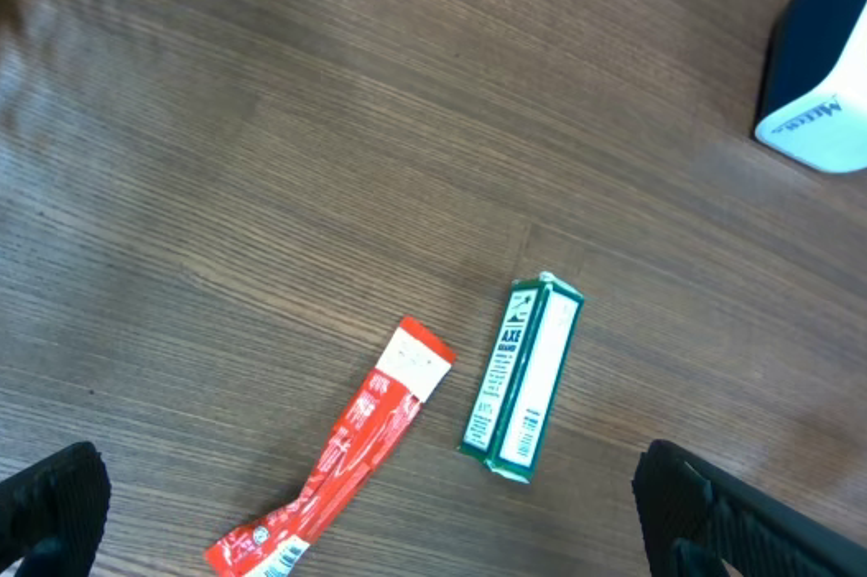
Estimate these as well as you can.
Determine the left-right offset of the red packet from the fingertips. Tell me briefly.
5.0 cm to the left.

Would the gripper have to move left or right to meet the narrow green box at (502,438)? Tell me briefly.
Right.

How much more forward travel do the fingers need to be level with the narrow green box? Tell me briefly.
12.4 cm more.

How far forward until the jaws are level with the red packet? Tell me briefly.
Around 9.0 cm to go.

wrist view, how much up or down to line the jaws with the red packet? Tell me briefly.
Should be 14.0 cm down.

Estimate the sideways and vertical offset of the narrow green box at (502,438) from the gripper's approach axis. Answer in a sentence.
The gripper should go 6.1 cm to the right and 10.5 cm down.

